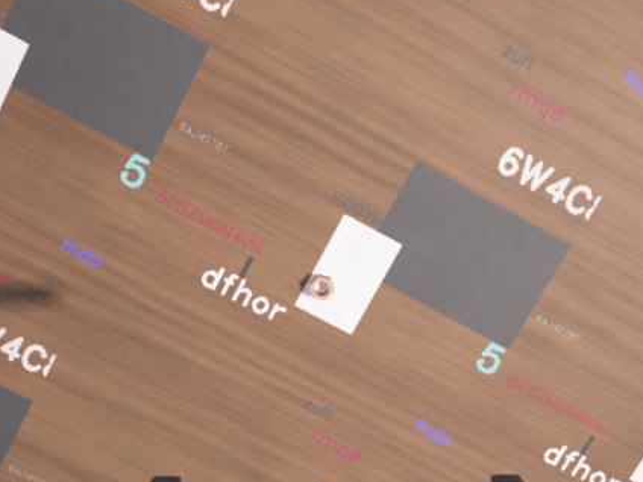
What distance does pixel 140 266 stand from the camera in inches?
14.04

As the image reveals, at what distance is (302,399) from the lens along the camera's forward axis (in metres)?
0.370

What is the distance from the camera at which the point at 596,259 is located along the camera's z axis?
1.157ft

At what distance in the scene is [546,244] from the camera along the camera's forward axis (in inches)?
13.84

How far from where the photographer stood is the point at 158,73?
0.337 meters

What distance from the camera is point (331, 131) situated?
34.2cm

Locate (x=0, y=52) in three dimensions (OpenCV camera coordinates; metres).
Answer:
(-0.171, -0.101, 0.336)

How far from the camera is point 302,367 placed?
366 mm

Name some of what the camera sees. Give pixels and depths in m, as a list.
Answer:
- nut [322,294]: 0.354 m

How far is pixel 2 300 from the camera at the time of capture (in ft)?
1.185

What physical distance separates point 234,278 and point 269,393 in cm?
7.2

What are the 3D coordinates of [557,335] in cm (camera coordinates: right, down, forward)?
(13.7, 5.5, 36.1)
